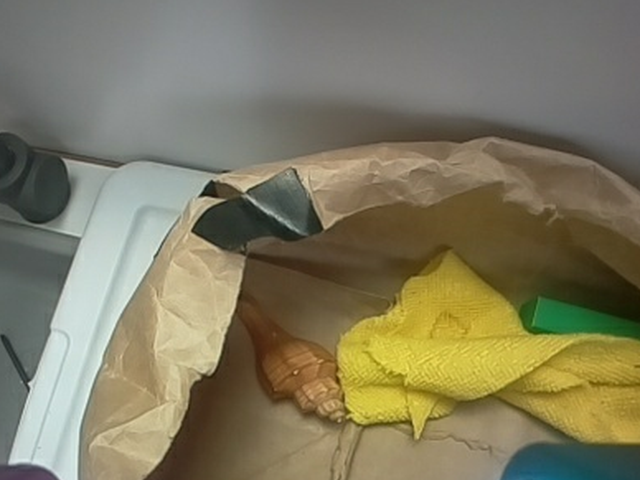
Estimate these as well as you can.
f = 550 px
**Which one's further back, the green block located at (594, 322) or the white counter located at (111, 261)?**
the white counter

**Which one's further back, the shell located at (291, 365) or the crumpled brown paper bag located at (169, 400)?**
the shell

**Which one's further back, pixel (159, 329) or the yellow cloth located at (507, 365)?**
the yellow cloth located at (507, 365)

